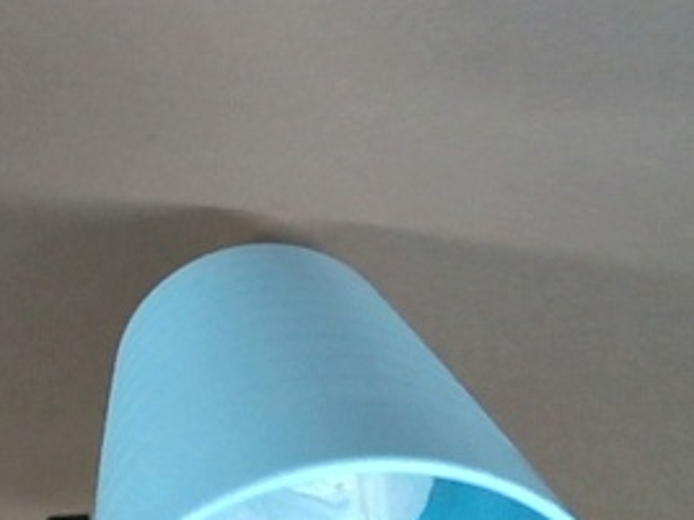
Prompt: The spot at [213, 360] to the pale blue cup at [330, 469], how far?
Response: 0.040 meters.

Prompt: The spot at [627, 368] to the spot at [431, 236], how far?
Response: 0.057 meters.

Prompt: The spot at [565, 303] to the spot at [376, 280], how far?
Response: 0.042 meters.

Prompt: The spot at [361, 314] to the spot at [203, 6], how far?
Response: 0.068 meters.

Prompt: Need depth of the spot at [361, 314] from the camera.
Response: 0.185 meters.

Prompt: What depth does the camera see the pale blue cup at [330, 469] at?
Response: 0.120 meters.

Prompt: does the spot at [565, 303] exceed 0.56 meters in distance from the camera
(yes/no)
Response: No.

